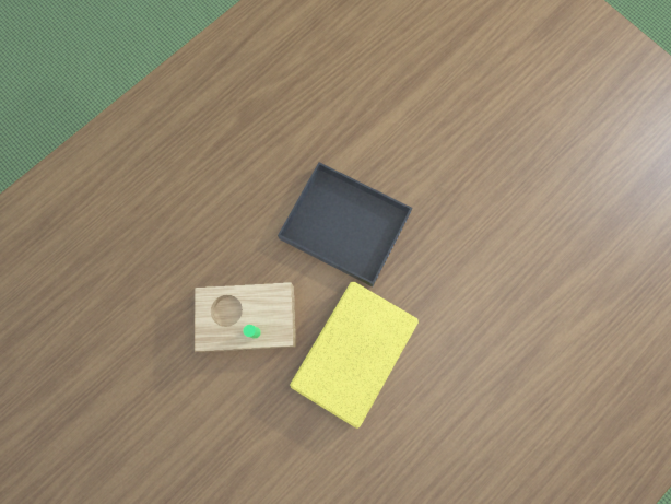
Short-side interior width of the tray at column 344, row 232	0.08 metres
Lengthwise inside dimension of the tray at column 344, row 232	0.10 metres
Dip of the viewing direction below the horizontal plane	78°
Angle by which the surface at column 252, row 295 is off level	0°
